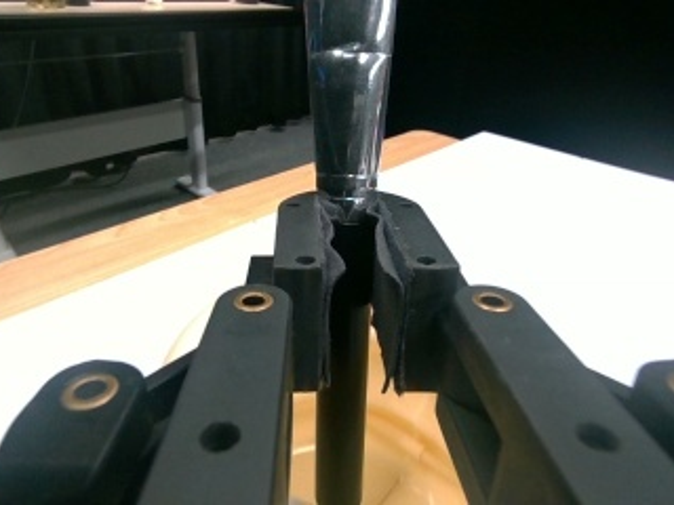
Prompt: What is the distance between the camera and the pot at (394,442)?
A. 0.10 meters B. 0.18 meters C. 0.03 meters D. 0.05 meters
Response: B.

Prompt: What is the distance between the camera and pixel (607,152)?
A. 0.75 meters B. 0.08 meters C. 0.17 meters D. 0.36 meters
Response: A.

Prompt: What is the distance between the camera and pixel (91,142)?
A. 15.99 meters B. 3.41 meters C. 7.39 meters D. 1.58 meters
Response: D.

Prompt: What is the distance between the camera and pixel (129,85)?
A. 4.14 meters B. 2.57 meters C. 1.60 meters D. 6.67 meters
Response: C.

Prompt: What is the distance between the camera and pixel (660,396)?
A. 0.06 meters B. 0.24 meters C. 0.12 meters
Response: A.

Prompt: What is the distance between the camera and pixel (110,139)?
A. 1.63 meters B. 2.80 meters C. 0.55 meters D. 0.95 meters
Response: A.

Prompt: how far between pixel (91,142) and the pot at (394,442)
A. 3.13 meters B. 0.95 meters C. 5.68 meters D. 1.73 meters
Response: D.

